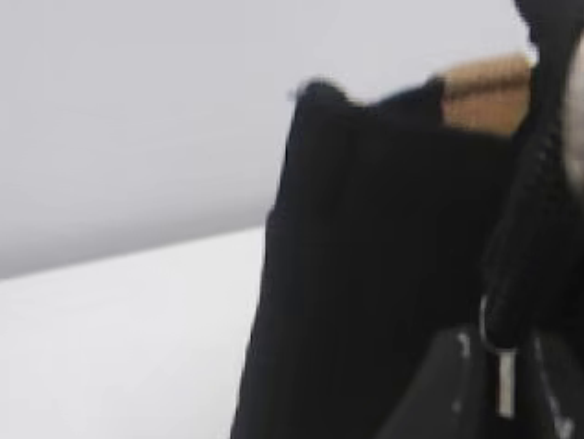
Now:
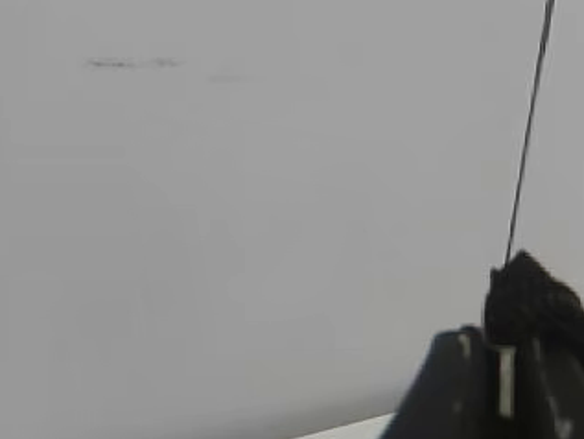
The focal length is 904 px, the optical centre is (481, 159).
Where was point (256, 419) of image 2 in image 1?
hidden
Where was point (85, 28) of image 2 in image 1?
out of view
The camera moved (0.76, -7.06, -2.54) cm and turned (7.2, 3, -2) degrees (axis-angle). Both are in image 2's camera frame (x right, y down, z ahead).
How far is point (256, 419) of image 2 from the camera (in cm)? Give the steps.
In image 1: hidden, so can't triangulate
Depth ≈ 53.0 cm
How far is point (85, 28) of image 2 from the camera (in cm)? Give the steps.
In image 1: out of view, so can't triangulate
Depth ≈ 40.6 cm
